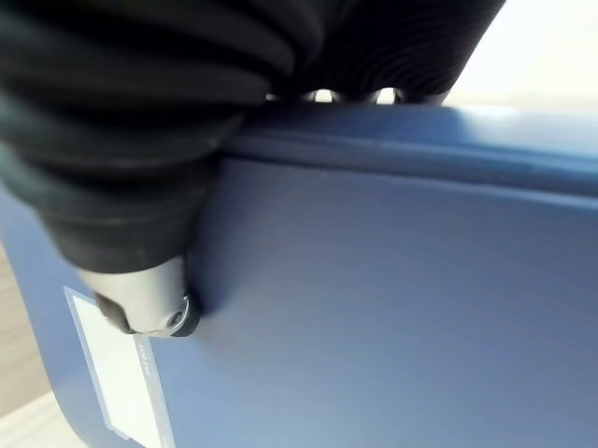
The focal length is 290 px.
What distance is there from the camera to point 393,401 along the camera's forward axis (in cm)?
7.3

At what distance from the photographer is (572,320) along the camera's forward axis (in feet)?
0.167

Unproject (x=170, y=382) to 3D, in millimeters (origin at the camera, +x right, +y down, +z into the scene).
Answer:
(-43, 55, 112)

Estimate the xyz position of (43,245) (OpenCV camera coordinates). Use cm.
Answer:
(-9.5, 0.3, 11.5)

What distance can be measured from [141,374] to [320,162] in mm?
115

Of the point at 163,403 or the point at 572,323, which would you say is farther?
the point at 163,403

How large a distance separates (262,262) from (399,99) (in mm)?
57

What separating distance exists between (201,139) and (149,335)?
0.067 meters

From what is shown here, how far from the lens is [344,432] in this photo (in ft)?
0.285

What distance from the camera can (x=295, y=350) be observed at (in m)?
0.080

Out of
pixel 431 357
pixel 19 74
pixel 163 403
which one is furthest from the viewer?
pixel 163 403

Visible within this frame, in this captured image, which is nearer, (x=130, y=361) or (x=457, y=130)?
(x=457, y=130)

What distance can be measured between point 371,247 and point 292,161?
0.024 metres

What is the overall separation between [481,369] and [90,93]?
8.8 cm

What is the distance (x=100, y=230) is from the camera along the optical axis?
0.060 m

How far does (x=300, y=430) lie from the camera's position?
9.4 cm

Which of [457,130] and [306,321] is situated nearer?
[457,130]

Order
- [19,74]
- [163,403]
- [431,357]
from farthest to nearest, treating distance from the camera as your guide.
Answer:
1. [163,403]
2. [431,357]
3. [19,74]

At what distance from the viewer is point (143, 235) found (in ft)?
0.209

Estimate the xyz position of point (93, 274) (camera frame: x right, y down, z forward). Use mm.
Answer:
(-45, 9, 70)

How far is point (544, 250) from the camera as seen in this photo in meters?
0.049

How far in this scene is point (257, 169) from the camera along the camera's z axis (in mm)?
65

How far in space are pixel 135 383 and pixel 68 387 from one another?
7.9 centimetres
